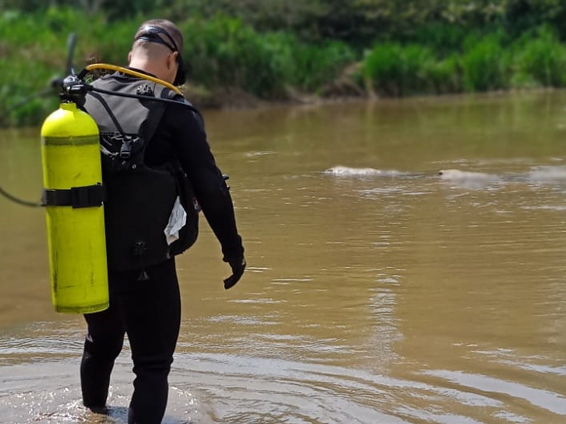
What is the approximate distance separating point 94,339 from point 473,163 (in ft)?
18.1

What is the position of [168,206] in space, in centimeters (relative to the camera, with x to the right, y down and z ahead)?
(-39, -2, 384)

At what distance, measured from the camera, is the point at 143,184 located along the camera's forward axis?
3791mm

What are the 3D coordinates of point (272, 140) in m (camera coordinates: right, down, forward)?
(-0.10, -0.65, 10.29)

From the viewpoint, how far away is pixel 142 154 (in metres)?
3.76

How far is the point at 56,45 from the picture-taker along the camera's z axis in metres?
20.2

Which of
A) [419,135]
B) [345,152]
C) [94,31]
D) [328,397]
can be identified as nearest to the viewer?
[328,397]

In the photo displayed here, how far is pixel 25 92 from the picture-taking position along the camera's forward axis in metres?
17.6

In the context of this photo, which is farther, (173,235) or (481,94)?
(481,94)

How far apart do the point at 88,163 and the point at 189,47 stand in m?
16.2

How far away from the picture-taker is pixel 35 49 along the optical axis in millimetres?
19877

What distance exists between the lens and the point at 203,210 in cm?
389

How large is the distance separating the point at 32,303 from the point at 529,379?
127 inches

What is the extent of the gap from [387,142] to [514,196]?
3703mm

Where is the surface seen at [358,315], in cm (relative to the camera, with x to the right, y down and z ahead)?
(38, 51, 566)

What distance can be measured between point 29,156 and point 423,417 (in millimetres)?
10004

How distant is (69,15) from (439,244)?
17311 mm

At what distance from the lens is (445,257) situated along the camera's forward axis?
632cm

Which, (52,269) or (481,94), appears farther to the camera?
(481,94)

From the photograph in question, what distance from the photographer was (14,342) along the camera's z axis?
223 inches

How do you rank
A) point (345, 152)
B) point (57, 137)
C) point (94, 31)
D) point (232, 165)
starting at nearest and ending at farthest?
1. point (57, 137)
2. point (232, 165)
3. point (345, 152)
4. point (94, 31)

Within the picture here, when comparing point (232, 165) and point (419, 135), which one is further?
point (419, 135)

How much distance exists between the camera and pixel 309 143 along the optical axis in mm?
10632
